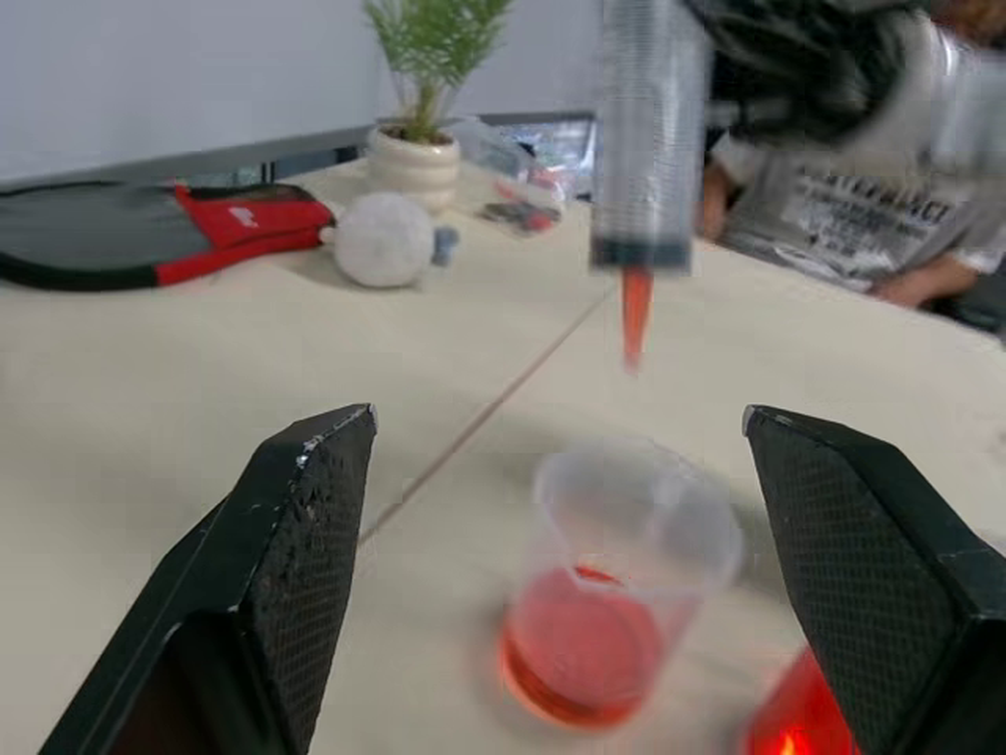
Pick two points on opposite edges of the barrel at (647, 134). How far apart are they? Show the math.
Actual span ≈ 3.4 cm
Endpoints: (599, 132), (703, 138)
Apparent span = √((703 − 599)² + (138 − 132)²) = 104 px
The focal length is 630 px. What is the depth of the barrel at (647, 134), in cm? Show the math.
Distance from the camera = focal length × actual span ÷ apparent span = 630 × 3.4 ÷ 104 = 20.6 cm
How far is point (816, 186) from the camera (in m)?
1.075
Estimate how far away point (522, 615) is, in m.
0.241
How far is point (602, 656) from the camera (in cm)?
21.8
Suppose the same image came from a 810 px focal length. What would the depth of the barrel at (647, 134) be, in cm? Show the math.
Distance from the camera = focal length × actual span ÷ apparent span = 810 × 3.4 ÷ 104 = 26.5 cm
